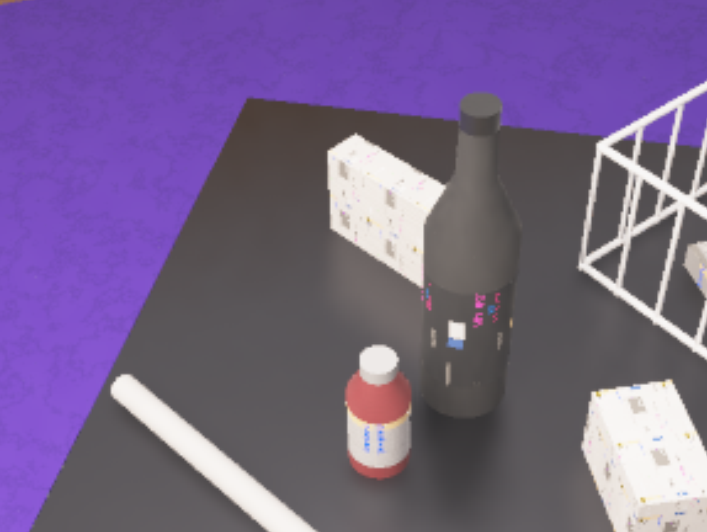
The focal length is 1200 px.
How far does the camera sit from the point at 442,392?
1.036 meters

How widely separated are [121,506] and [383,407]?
239 millimetres

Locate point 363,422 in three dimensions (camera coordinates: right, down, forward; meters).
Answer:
(0.008, 0.125, 0.958)

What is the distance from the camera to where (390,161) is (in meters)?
1.156

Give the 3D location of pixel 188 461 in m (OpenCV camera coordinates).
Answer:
(-0.141, 0.167, 1.010)

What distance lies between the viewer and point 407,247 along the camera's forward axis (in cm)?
115.3

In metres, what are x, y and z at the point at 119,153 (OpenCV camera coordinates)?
(-0.534, -0.256, 2.742)

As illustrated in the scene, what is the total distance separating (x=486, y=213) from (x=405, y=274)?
277 millimetres

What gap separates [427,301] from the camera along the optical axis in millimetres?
983

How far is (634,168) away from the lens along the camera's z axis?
1.059 metres

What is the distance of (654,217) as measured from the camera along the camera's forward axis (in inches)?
48.11

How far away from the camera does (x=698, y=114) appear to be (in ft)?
9.108

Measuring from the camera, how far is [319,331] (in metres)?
1.132

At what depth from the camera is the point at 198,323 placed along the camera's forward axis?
1143 millimetres
